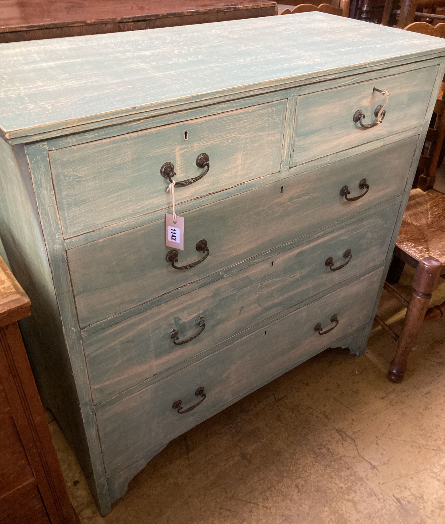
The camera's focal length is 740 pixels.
Query: Could you work out the distance between the bottom long drawer at pixel (230,373) and the small top drawer at pixel (143,156)?
A) 5 feet
B) 2 feet
Result: B
Query: For this photo, is the bottom long drawer at pixel (230,373) or the small top drawer at pixel (143,156) closer to the camera?
A) the small top drawer
B) the bottom long drawer
Result: A
Query: Depth of the white string tie at pixel (172,191) from the viewer?
A) 12 feet
B) 7 feet
C) 5 feet
Result: C
Query: When you look at this photo, can you tell me which of the two, the auction lot tag or point (117,448), is positioned farther away from the camera that took it?
A) the auction lot tag
B) point (117,448)
Result: B
Query: In terms of distance from the camera, does point (179,118) exceed the drawer front at pixel (229,231)?
A) Yes
B) No
Result: B
